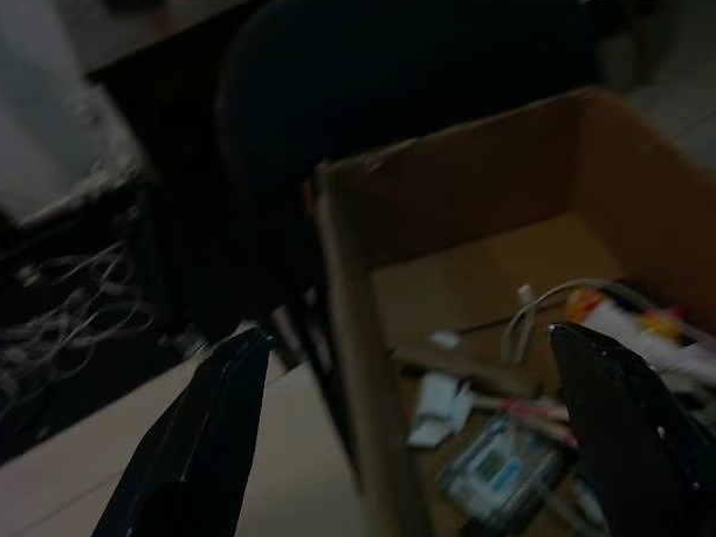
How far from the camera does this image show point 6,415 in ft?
3.851

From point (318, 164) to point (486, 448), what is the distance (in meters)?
0.328

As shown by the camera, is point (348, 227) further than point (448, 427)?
Yes

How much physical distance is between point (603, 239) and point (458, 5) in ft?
0.996

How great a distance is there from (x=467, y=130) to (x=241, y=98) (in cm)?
23.8

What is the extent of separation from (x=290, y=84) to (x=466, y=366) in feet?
1.105

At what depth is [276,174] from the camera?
515mm

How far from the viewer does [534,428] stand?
413mm

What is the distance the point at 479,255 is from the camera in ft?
1.966

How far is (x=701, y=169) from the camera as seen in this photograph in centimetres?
37.7

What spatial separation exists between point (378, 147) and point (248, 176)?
0.143 meters

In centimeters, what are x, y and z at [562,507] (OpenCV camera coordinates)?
(15.9, 18.6, 36.9)

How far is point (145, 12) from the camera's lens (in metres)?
0.743

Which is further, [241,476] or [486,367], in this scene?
[486,367]

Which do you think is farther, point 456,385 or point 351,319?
point 456,385

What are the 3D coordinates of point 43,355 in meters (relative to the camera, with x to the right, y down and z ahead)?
(-0.837, 0.231, 1.279)

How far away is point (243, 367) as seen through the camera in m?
0.092

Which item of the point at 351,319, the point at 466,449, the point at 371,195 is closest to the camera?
the point at 351,319

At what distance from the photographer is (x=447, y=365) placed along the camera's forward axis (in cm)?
47.8

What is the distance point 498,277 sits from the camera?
567 mm

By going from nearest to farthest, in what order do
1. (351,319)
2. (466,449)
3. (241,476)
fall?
1. (241,476)
2. (351,319)
3. (466,449)

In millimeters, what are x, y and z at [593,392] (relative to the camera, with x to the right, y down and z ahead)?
(45, 24, 90)

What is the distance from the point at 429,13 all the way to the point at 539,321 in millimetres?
341
